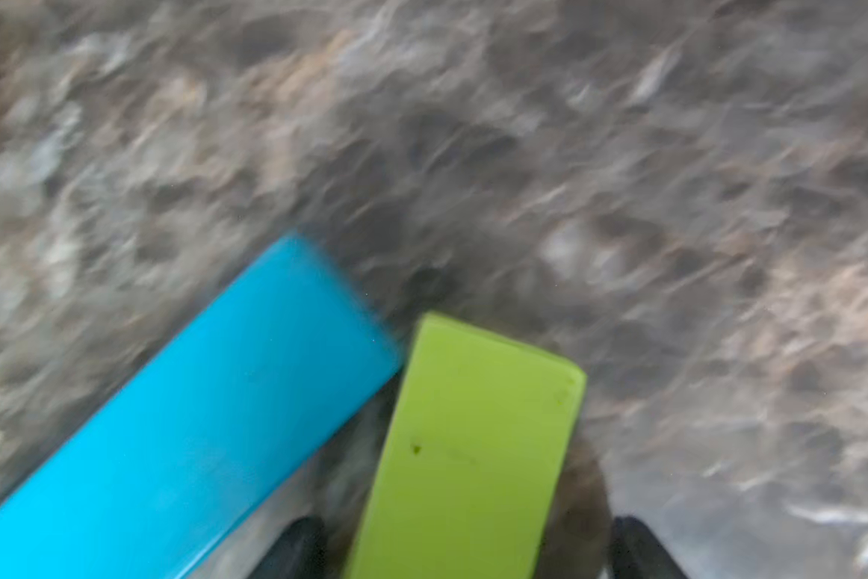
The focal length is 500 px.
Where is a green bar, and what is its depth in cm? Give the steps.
Position in the image: (465, 474)
Endpoints: (369, 496), (539, 549)
Span in pixels = √((539 − 369)² + (549 − 496)²) = 178 px
Real span ≈ 2.9 cm
Depth = focal length × real span / span in pixels = 500 × 2.9 / 178 = 8.1 cm
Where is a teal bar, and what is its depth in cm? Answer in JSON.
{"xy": [157, 474], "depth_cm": 8.5}
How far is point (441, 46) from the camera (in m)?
0.103
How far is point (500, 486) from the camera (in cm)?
8.3
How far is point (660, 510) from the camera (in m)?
0.102
